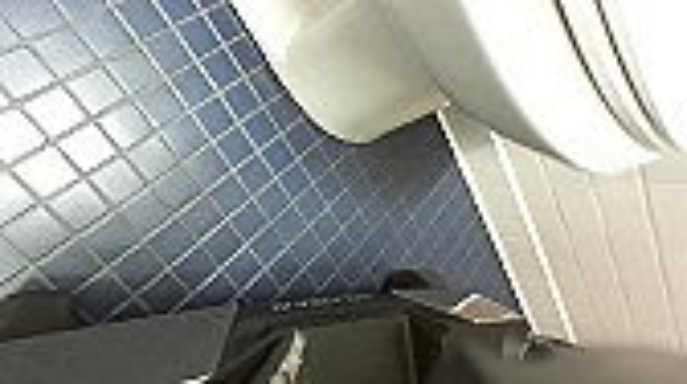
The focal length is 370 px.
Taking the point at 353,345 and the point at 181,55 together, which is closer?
the point at 353,345

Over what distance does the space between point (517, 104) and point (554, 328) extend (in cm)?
99.8

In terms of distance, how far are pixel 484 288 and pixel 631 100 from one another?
755 millimetres

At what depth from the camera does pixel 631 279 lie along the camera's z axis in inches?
31.23

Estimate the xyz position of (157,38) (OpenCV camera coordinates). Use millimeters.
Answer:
(-253, -230, 510)

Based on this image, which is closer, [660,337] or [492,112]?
[492,112]

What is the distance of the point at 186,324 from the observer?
35.8cm

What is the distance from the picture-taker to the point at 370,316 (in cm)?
43.6

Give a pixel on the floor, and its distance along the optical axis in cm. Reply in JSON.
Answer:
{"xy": [153, 153], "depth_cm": 50.0}

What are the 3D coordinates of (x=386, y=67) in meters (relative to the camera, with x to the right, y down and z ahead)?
(0.062, -0.175, 0.472)

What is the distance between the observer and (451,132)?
85.3cm

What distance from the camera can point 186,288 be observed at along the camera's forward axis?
51.9 cm

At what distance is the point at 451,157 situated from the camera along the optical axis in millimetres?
874

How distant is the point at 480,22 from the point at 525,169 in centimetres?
61.3

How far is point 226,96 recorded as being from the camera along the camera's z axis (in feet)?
1.857

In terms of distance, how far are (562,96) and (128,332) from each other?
0.422m

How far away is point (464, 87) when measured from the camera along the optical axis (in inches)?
13.33

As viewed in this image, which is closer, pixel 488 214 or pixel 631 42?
pixel 631 42
